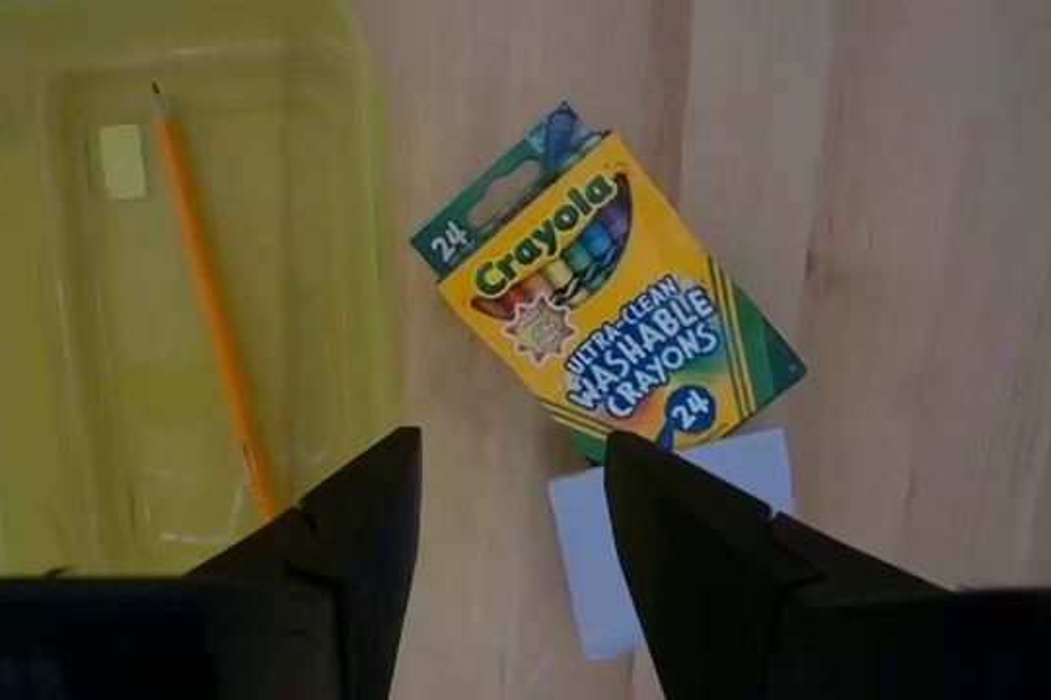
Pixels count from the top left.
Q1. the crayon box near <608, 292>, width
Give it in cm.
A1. 7 cm

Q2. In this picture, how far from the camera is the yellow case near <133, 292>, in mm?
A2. 226 mm

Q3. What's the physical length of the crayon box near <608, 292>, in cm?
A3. 12 cm

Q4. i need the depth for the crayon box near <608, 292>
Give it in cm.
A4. 20 cm

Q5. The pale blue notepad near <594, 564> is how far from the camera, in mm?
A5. 209 mm

